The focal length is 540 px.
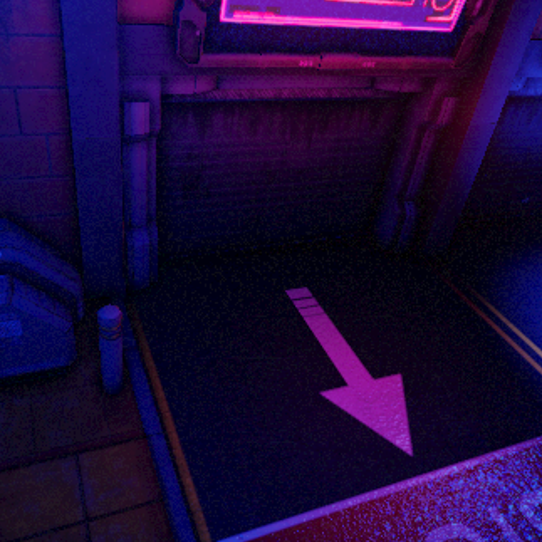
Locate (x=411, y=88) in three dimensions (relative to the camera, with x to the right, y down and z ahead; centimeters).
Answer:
(195, -255, 755)

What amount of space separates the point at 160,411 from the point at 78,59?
3681 mm

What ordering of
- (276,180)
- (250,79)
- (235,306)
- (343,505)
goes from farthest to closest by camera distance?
(276,180) → (235,306) → (250,79) → (343,505)

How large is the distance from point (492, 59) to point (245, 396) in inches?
210

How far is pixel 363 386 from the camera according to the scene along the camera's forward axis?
650cm

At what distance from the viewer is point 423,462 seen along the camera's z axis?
18.8ft

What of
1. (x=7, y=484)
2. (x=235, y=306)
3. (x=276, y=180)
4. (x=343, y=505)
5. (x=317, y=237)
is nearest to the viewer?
(x=7, y=484)

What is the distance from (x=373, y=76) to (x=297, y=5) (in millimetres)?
1646

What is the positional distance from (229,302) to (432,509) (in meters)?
3.56

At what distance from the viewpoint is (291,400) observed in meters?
6.17

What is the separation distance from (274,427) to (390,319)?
2.62 meters

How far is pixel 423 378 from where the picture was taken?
6759 millimetres

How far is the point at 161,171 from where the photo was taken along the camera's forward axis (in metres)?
7.14

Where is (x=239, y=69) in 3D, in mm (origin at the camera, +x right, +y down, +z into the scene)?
(-371, -2268, 6041)

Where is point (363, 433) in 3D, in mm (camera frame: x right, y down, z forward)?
(1001, 1786, 5930)

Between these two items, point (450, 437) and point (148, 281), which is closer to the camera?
point (450, 437)

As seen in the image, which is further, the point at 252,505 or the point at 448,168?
the point at 448,168

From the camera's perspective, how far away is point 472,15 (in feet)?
21.0

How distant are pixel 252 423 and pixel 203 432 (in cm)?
54

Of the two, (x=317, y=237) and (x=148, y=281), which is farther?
(x=317, y=237)

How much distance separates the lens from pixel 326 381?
6.48 meters

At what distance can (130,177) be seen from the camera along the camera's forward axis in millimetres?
6523

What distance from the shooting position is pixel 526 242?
9.99 m
